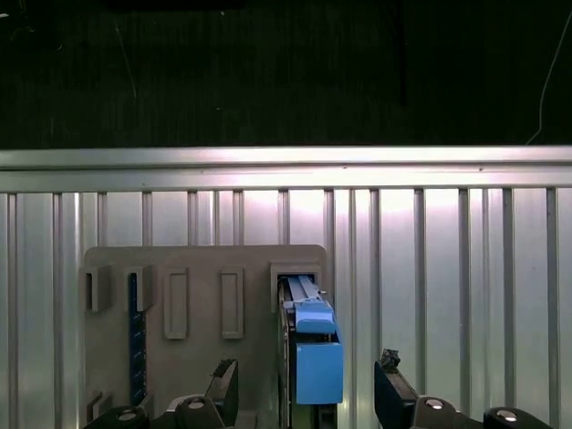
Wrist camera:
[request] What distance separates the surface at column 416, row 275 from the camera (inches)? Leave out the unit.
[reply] 12.4
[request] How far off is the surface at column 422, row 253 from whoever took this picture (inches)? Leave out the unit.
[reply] 12.4
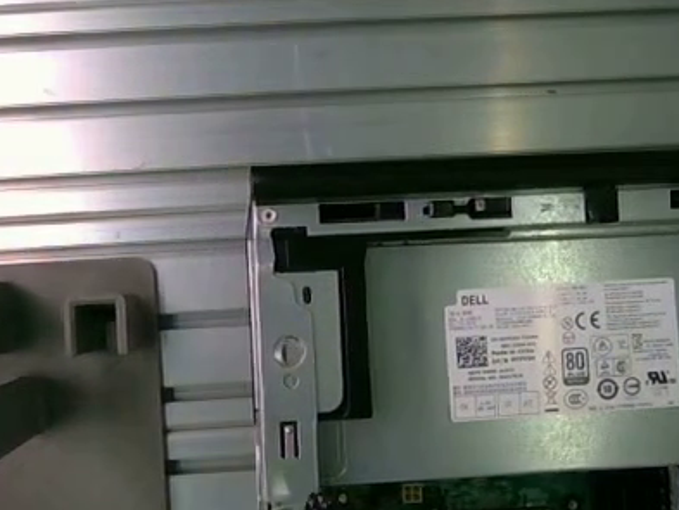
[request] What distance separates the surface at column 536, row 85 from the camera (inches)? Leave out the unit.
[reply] 16.0
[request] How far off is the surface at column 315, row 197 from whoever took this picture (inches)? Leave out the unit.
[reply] 8.3
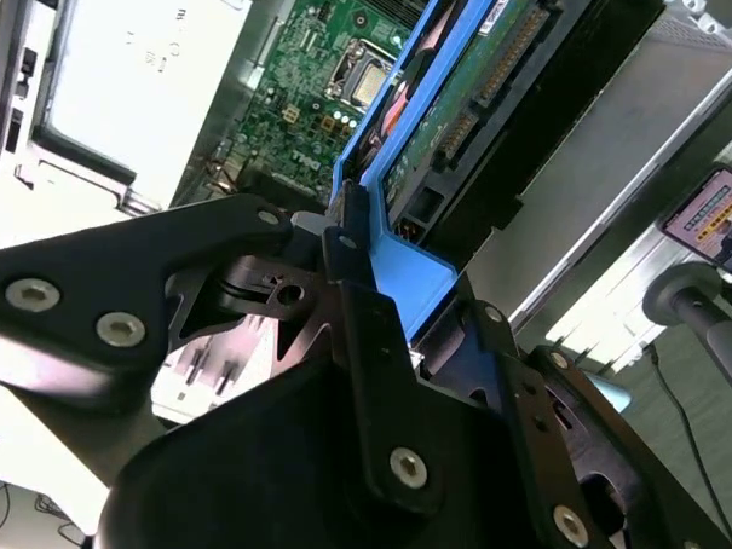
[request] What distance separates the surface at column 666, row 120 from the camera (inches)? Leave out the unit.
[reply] 11.3
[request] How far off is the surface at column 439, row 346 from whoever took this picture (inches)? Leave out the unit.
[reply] 5.0
